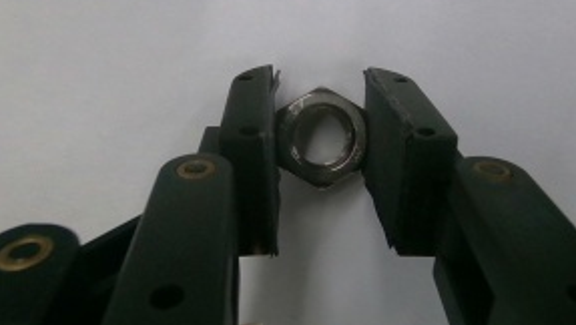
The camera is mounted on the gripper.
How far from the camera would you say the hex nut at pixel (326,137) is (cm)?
10.4 cm
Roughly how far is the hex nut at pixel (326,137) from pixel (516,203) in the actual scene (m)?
0.046 m
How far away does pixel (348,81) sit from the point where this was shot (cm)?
11.0 cm
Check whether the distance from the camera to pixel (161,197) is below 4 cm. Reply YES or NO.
NO
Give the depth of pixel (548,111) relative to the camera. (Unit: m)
0.110 m
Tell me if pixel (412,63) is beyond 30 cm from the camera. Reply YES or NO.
NO
